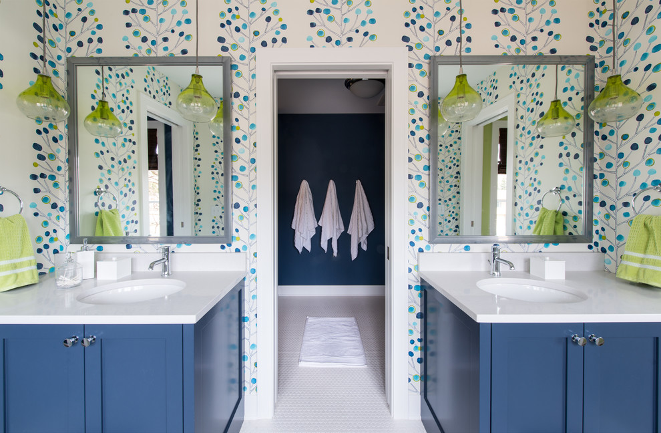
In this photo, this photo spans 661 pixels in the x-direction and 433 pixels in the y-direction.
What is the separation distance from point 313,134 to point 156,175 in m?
2.40

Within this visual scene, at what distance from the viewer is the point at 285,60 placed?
159 cm

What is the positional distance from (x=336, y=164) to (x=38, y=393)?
324 cm

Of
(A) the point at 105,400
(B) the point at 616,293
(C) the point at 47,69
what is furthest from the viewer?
(C) the point at 47,69

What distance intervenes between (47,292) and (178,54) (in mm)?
1340

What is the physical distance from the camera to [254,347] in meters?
1.66

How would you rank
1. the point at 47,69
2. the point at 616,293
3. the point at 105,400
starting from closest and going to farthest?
the point at 105,400
the point at 616,293
the point at 47,69

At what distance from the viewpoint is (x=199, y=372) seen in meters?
1.07

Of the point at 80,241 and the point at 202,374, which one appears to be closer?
the point at 202,374

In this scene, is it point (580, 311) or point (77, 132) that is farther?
point (77, 132)

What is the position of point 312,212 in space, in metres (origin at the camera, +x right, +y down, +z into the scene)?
(-0.24, -0.05, 3.70)

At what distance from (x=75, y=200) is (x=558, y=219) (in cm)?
272

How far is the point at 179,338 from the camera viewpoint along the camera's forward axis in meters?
1.01

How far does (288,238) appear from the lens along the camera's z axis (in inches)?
152

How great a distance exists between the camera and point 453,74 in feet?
5.26

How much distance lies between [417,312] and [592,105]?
132 centimetres

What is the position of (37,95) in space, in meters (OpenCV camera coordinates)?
(-1.30, -0.53, 1.27)

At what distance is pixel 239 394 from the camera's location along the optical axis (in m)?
1.58

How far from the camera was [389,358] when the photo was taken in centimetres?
170

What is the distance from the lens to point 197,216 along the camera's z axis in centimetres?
163

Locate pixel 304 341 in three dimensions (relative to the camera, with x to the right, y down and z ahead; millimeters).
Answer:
(-226, 1096, 2525)

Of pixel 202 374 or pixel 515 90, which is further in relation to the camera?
pixel 515 90

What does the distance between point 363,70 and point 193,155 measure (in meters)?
1.09
